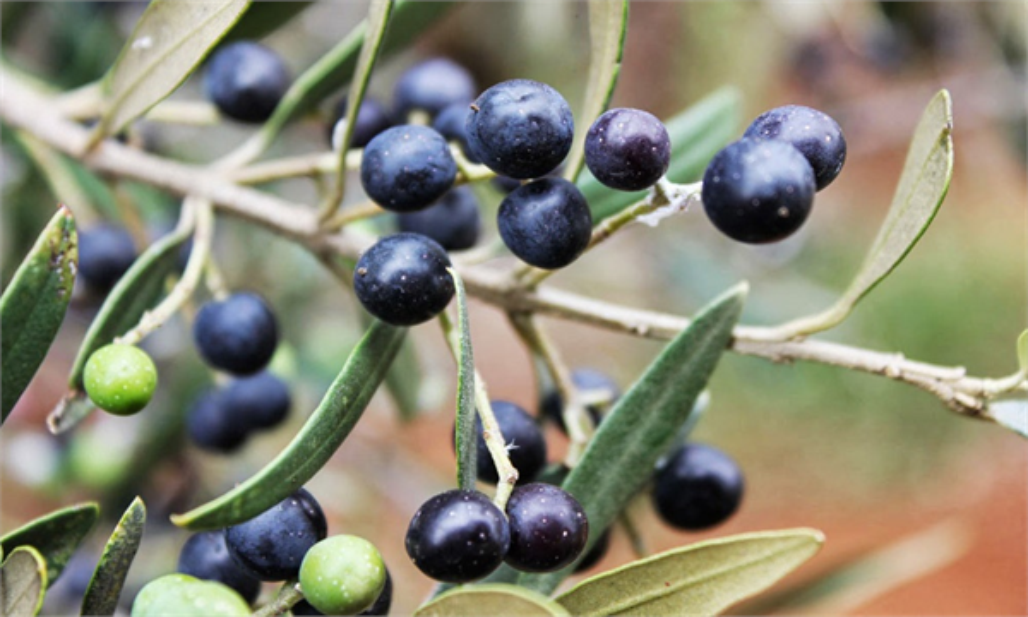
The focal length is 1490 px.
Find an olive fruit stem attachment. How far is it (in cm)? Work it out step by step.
Pixel: (485, 420)
Endpoints: (444, 311), (506, 508)
Size in the image = √((506 − 444)² + (508 − 311)²) = 207 px
Actual size ≈ 2.5 cm
Distance from the camera = focal length × actual size ÷ size in the image = 1490 × 2.5 ÷ 207 = 18.0 cm
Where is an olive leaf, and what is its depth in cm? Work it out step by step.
Pixel: (645, 424)
Endpoints: (531, 588), (744, 283)
Size in the image = √((744 − 531)² + (588 − 283)²) = 372 px
Actual size ≈ 5.1 cm
Distance from the camera = focal length × actual size ÷ size in the image = 1490 × 5.1 ÷ 372 = 20.4 cm
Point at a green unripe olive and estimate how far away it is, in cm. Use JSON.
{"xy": [120, 379], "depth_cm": 19.3}
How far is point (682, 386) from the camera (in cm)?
20.6
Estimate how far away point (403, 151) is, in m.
0.20
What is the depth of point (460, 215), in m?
0.24
